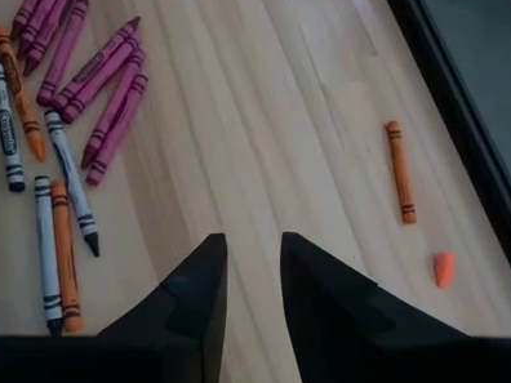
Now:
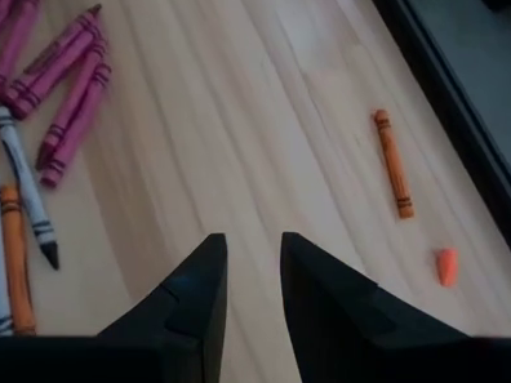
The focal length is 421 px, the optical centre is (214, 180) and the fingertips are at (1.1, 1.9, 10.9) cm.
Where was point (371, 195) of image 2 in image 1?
[378, 202]
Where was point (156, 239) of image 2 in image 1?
[182, 234]
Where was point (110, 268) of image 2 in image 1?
[142, 258]
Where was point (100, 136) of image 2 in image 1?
[136, 139]
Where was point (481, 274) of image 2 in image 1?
[476, 277]
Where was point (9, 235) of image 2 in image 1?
[59, 225]
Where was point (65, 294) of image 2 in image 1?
[104, 277]
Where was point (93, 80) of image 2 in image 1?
[131, 89]
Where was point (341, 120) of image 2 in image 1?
[354, 130]
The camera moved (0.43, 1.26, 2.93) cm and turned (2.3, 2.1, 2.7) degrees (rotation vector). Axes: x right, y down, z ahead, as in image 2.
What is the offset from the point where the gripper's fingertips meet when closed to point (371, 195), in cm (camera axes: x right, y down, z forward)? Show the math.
Same point in image 1: (378, 202)
Lens distortion: small
Corrected for the turn = (378, 202) rotated by (-2.3, -2.1, -2.7) degrees = (362, 211)
Parallax in y = 211 - 195 = 16 px
Pixels from centre = 211 - 180 = 31 px
Depth = (focal length * move down - pixels from centre * move ahead) / parallax = (421 * 1.26 - 31 * 2.93) / 16 = (530.46 - 90.83) / 16 = 439.63 / 16 = 27.5 cm
Right of the camera = (x - centre x) * depth / focal length = (371 - 214) * 27.5 / 421 = 10.3 cm
Down from the camera = (y - centre y) * depth / focal length = (195 - 180) * 27.5 / 421 = 1.0 cm
From the fingertips = (right, down, depth) - fingertips = (10.3, 1.0, 27.5) - (1.1, 1.9, 10.9) = (9.2, -0.9, 16.6) cm
Between the fingers? no
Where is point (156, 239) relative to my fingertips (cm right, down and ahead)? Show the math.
Same point in image 1: (182, 234)
Lens distortion: small
Corrected for the turn = (182, 234) rotated by (-2.3, -2.1, -2.7) degrees = (169, 253)
Parallax in y = 253 - 239 = 14 px
Pixels from centre = 253 - 180 = 73 px
Depth = (focal length * move down - pixels from centre * move ahead) / parallax = (421 * 1.26 - 73 * 2.93) / 14 = (530.46 - 213.89) / 14 = 316.57 / 14 = 22.6 cm
Right of the camera = (x - centre x) * depth / focal length = (156 - 214) * 22.6 / 421 = -3.1 cm
Down from the camera = (y - centre y) * depth / focal length = (239 - 180) * 22.6 / 421 = 3.2 cm
From the fingertips = (right, down, depth) - fingertips = (-3.1, 3.2, 22.6) - (1.1, 1.9, 10.9) = (-4.2, 1.3, 11.7) cm
Between the fingers? no
